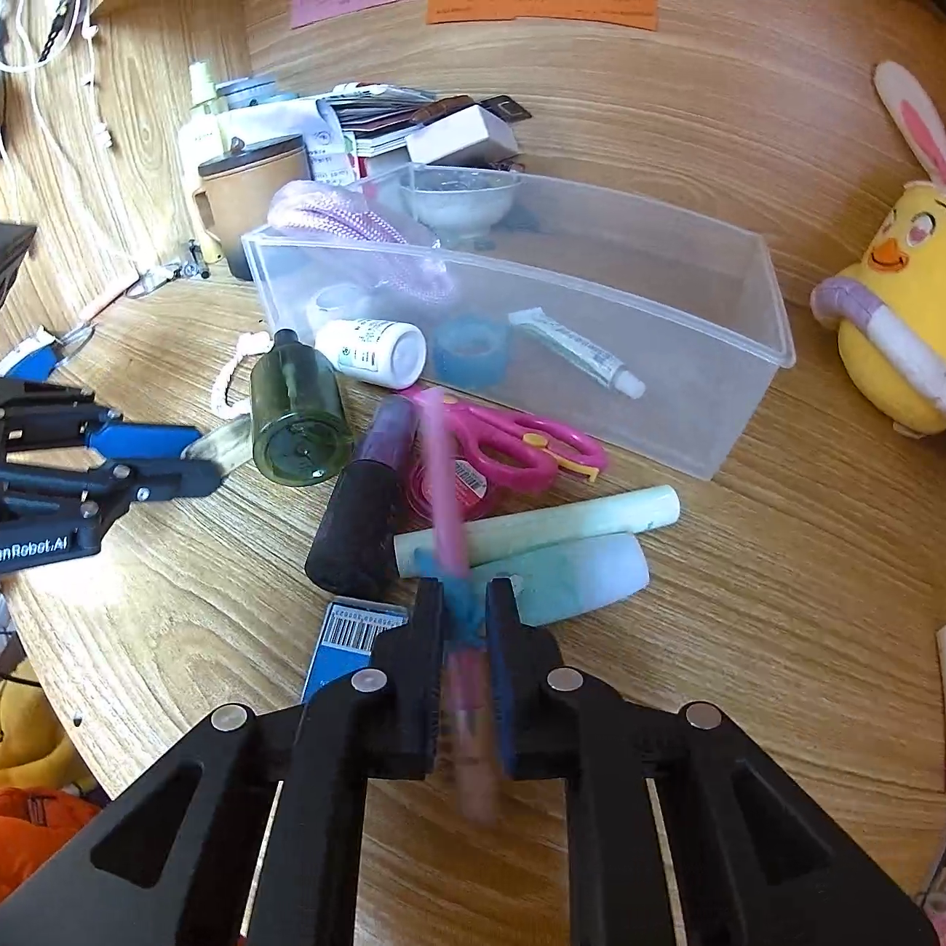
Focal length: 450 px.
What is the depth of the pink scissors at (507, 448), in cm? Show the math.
Real span ≈ 5.8 cm
Endpoints: (453, 434), (599, 472)
Apparent span = sqrt((599 - 453)^2 + (472 - 434)^2) = 151 px
Distance = focal length * real span / apparent span = 450 * 5.8 / 151 = 17.3 cm
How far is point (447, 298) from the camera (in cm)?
17.5
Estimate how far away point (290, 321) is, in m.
0.23
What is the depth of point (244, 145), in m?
0.27
